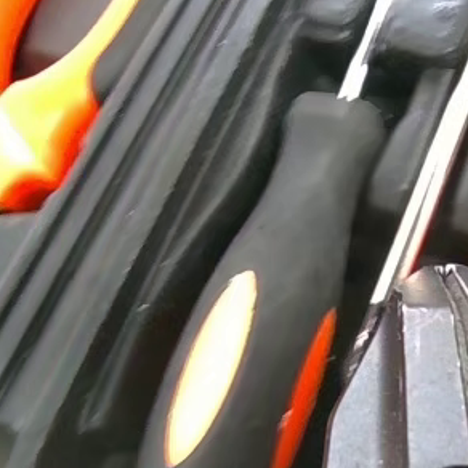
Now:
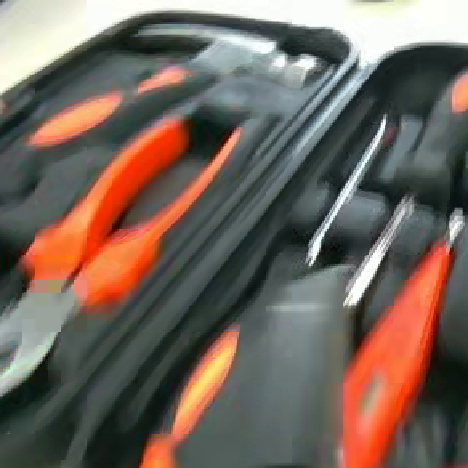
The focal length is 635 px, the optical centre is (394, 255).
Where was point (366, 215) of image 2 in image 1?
[439, 11]
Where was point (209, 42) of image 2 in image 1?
out of view
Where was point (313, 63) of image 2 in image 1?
out of view
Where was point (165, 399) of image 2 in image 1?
[153, 378]
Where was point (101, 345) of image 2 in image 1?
[24, 287]
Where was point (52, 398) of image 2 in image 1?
out of view
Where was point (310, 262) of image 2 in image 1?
[352, 100]
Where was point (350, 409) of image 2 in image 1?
out of view
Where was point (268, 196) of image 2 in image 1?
out of view
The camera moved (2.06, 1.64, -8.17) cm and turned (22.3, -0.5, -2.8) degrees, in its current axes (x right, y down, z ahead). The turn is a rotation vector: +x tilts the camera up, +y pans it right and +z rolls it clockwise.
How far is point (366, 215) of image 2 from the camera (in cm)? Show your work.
Same point in image 1: (439, 11)
Lens distortion: small
Without the rotation = (439, 11) rotated by (-22.3, 0.5, 2.8) degrees = (447, 271)
Parallax in x = 447 - 366 = 81 px
Pixels from centre = 447 - 394 = 53 px
Depth = (focal length × move right - pixels from centre × move ahead) / parallax = (635 × 2.06 - 53 × (-8.17)) / 81 = (1308.1 - (-433.01)) / 81 = 1741.11 / 81 = 21.5 cm
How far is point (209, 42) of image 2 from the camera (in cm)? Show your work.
Same point in image 1: out of view, so can't triangulate
Depth ≈ 31.2 cm
